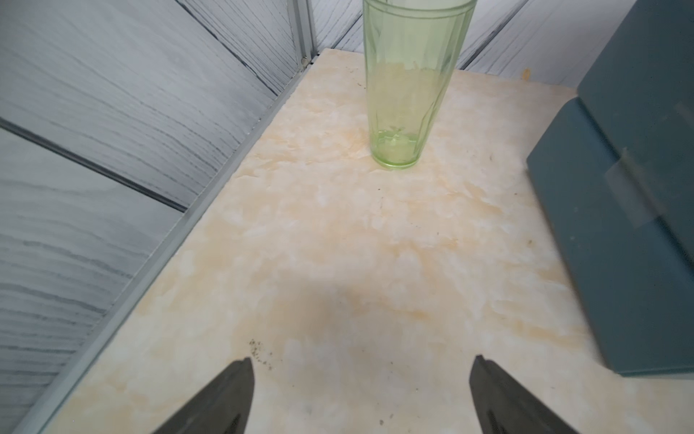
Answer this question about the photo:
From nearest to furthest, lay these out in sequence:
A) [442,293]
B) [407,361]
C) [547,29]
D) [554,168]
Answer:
[407,361] < [442,293] < [554,168] < [547,29]

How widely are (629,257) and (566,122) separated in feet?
0.397

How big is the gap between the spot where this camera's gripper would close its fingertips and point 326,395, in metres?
0.092

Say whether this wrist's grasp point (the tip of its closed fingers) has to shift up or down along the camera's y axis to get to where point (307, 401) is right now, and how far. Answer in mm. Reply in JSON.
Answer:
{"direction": "down", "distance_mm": 60}

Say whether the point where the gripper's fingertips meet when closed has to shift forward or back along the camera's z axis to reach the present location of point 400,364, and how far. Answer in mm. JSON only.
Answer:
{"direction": "forward", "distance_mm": 80}

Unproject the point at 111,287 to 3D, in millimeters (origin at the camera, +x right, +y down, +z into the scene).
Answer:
(-231, 54, 231)

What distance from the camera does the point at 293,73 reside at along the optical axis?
0.422m

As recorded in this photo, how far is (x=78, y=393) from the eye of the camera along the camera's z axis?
16.6cm

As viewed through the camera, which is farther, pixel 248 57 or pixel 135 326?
pixel 248 57

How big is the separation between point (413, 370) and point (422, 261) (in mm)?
81

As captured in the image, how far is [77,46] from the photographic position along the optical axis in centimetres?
19.3

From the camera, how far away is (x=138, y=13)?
221 mm

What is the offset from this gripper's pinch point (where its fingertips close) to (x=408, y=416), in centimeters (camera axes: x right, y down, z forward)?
(3.6, 6.6, 6.5)

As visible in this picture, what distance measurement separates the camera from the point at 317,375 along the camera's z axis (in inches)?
6.75

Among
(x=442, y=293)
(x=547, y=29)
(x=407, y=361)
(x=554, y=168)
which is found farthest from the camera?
(x=547, y=29)

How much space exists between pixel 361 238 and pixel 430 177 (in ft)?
0.340

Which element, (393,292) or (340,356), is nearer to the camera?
(340,356)

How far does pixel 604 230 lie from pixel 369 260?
175 millimetres

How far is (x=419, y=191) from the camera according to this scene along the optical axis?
254mm

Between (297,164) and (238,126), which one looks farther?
(238,126)

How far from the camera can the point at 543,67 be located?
35.8 cm

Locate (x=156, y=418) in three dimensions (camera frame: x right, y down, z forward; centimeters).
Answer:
(-13.0, 11.8, 15.9)

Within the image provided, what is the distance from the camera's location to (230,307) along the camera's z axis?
194 mm

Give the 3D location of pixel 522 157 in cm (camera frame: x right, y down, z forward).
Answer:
(19.4, -7.6, 28.0)

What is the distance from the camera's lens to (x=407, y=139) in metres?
0.237

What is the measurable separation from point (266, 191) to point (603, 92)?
29.6cm

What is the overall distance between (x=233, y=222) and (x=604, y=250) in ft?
1.002
